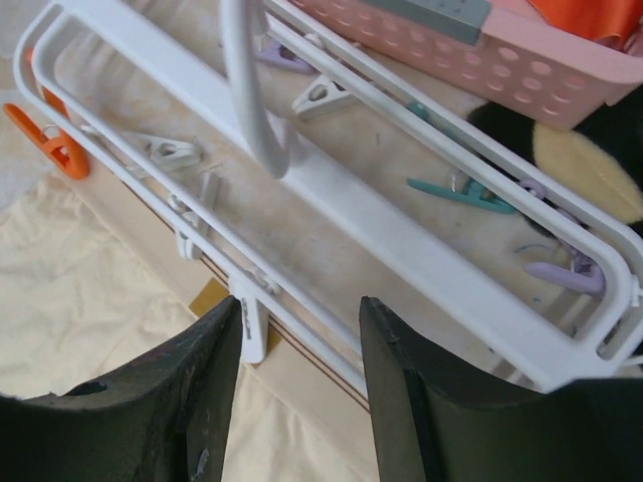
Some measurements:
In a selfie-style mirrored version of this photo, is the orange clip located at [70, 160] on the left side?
No.
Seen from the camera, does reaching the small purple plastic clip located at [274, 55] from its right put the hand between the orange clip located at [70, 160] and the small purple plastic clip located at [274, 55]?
No.
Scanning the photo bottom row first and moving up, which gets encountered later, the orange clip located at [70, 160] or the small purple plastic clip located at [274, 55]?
The small purple plastic clip.
